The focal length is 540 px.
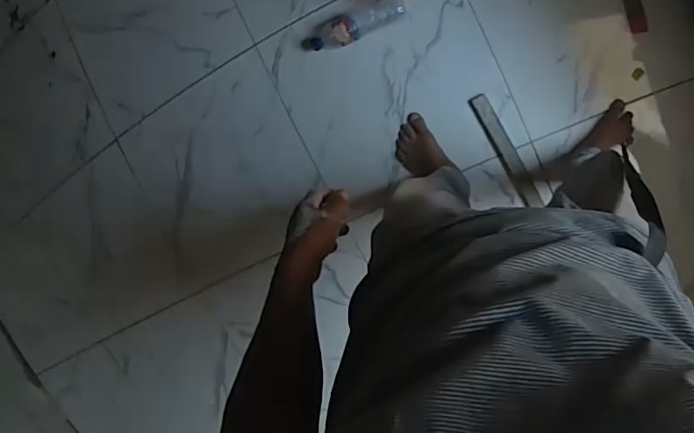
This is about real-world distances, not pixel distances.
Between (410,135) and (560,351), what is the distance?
105.8cm

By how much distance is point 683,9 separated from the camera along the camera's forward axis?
100.3 cm

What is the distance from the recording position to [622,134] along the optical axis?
3.944 feet

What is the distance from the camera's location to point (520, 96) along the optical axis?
1215mm

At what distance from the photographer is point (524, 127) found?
122.4 centimetres

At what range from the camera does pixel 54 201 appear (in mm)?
1694

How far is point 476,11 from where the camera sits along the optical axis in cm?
116.5

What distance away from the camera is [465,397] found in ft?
0.784

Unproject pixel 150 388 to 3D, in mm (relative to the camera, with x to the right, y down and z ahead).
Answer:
(-720, 587, 1766)

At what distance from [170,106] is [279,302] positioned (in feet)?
3.672

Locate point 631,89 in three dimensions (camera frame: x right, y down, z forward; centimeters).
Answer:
(67.0, -31.9, 114.7)

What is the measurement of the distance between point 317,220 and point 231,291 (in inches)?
40.36

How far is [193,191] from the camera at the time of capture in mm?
1511

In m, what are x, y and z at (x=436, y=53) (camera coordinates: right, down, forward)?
(0.200, -0.389, 1.226)

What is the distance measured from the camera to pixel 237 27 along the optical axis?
1.332 metres
